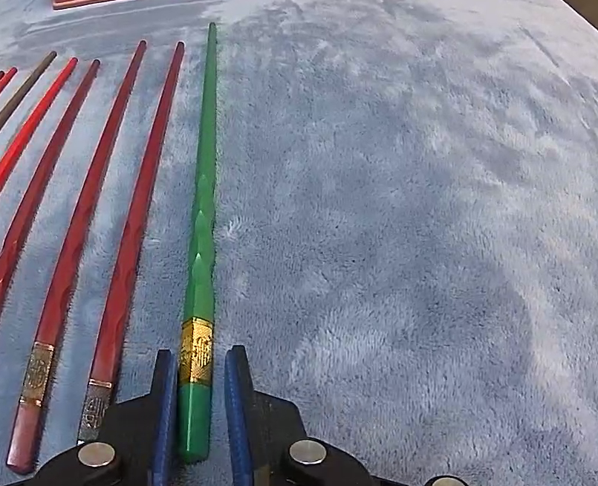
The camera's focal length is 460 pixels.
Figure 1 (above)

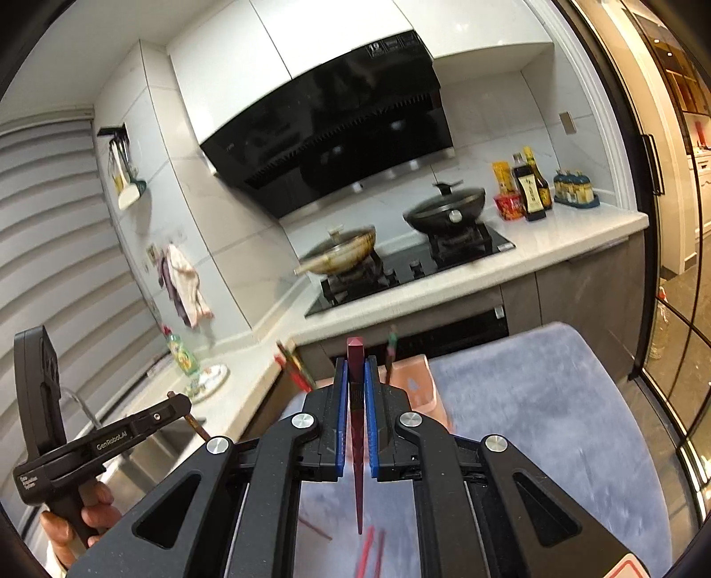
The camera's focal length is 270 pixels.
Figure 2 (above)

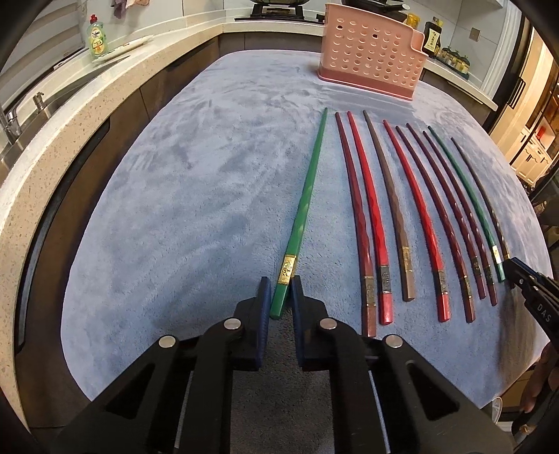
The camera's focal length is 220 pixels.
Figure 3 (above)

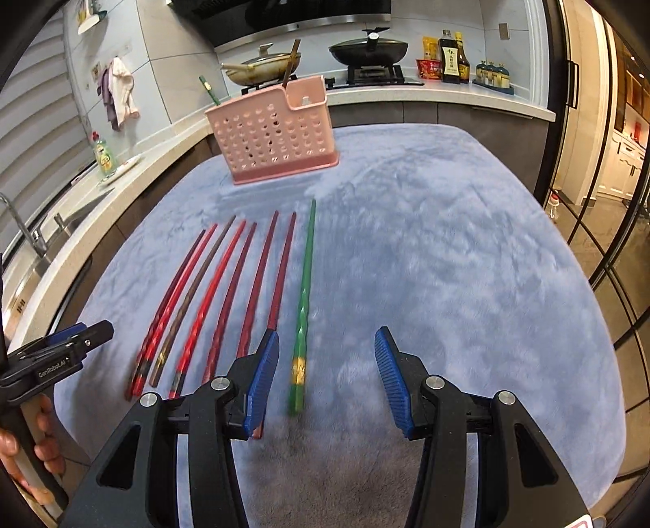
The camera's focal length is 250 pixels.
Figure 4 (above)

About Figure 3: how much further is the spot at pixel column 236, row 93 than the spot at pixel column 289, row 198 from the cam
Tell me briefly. 92 mm.
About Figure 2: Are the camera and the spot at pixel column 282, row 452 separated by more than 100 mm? No.
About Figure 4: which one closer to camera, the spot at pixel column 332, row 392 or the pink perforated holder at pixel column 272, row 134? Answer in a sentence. The closer one is the spot at pixel column 332, row 392.
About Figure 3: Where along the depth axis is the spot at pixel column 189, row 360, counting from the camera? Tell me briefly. It's roughly 63 mm from the lens.
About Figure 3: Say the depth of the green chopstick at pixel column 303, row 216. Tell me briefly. I'd estimate 151 mm.
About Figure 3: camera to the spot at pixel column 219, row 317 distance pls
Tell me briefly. 114 mm, roughly.
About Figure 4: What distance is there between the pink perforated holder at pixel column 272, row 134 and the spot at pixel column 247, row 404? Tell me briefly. approx 359 mm
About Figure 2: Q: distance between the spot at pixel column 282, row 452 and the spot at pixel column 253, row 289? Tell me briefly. Around 1020 mm.
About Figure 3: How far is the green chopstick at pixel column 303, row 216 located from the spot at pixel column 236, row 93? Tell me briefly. Straight line: 219 mm.
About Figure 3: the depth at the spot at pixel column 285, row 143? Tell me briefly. Depth: 194 mm.
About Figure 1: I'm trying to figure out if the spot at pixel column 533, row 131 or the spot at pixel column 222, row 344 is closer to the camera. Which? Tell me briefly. Going with the spot at pixel column 222, row 344.
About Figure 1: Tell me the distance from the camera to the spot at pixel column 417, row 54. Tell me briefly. It's 231 mm away.
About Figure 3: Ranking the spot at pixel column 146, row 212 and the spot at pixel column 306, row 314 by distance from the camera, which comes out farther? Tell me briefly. The spot at pixel column 146, row 212 is deeper.
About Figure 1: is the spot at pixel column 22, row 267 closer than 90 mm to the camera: No.
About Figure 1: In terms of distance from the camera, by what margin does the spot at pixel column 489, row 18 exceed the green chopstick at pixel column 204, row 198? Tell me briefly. 117 mm farther.
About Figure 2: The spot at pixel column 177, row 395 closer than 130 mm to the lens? No.
